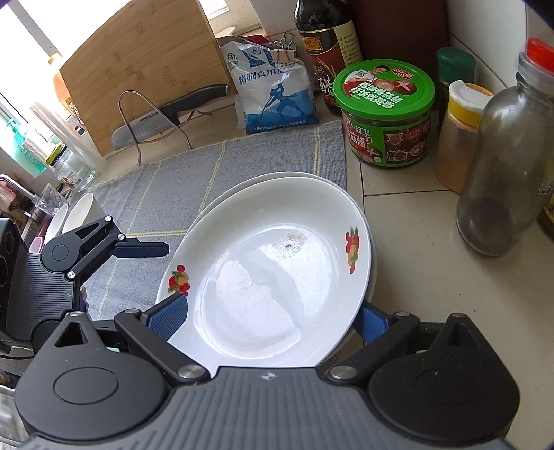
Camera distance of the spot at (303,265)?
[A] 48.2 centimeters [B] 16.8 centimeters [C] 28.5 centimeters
B
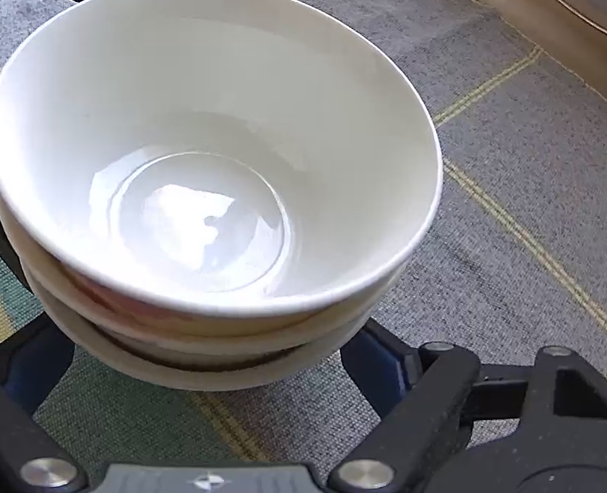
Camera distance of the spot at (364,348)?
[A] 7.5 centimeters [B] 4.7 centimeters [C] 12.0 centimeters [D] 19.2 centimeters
C
